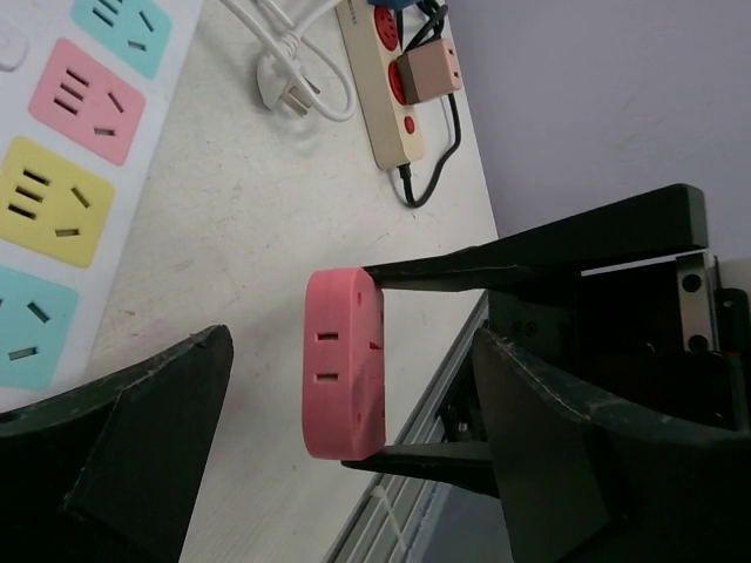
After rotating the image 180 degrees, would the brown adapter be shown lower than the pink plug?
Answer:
Yes.
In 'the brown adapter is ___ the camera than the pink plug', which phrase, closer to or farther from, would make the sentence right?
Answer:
Farther from.
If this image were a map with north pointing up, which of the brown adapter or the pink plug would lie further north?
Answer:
The brown adapter.
